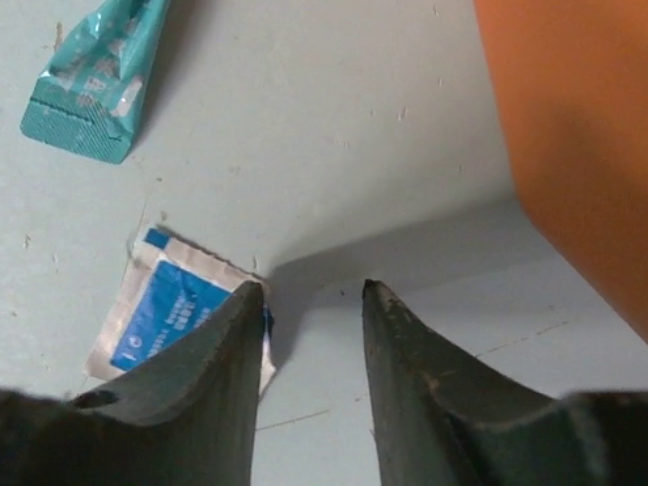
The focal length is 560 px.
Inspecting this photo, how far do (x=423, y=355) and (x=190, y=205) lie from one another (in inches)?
3.06

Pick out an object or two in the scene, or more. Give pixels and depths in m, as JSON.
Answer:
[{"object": "blue sachet", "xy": [168, 312], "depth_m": 0.155}, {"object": "teal sachet", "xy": [96, 83], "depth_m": 0.123}]

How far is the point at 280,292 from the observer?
15.3 cm

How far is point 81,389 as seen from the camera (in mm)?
165

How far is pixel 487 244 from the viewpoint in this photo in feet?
0.487

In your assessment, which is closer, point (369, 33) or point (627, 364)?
point (369, 33)

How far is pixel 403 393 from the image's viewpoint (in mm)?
76

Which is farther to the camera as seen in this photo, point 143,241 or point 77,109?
point 143,241

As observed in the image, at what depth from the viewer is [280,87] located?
0.438ft

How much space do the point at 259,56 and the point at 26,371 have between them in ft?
0.368

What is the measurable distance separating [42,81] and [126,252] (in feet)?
0.157

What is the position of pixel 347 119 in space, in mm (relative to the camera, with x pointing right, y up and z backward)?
(6, 30, -137)

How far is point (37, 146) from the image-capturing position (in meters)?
0.138

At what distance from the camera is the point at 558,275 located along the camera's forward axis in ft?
0.498

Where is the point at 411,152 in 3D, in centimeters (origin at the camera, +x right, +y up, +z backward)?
(2.2, 2.3, -14.0)

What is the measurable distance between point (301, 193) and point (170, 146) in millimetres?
35

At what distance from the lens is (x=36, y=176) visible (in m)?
0.141
